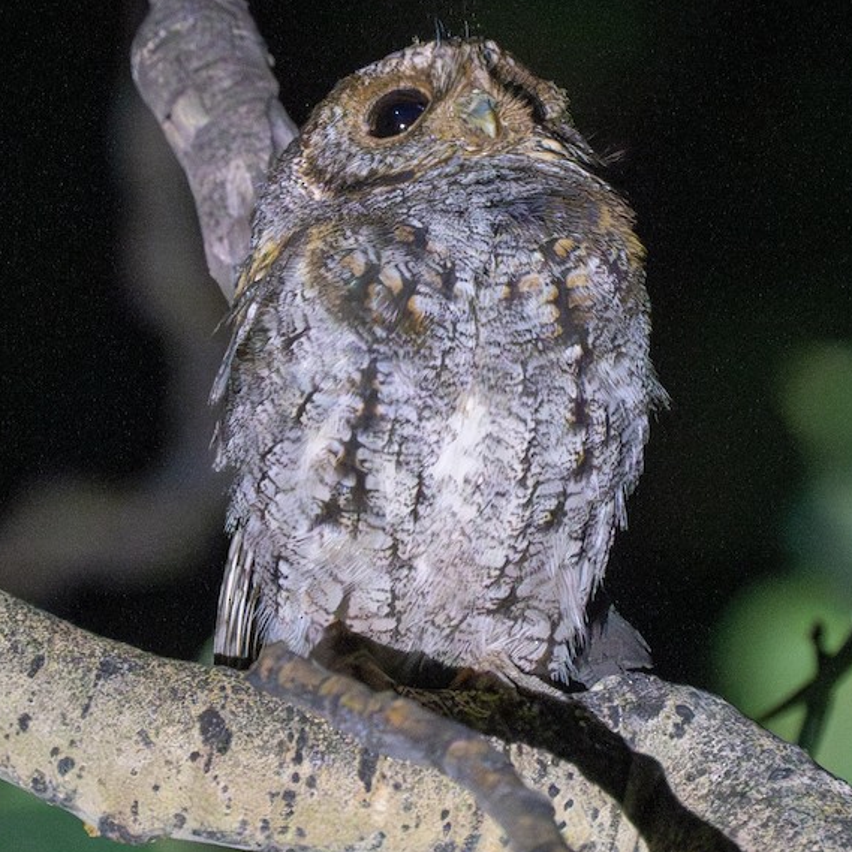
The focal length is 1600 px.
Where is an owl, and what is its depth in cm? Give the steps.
Position in the image: (431, 373)
Endpoints: (411, 649), (469, 39)
Size in the image = sqrt((469 - 411)^2 + (649 - 39)^2) = 613 px
True size: about 13.4 cm
Distance = focal length * true size / size in the image = 1600 * 13.4 / 613 = 35.0 cm
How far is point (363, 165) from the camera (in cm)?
38.0
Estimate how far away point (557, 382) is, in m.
0.34
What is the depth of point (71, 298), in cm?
46.9
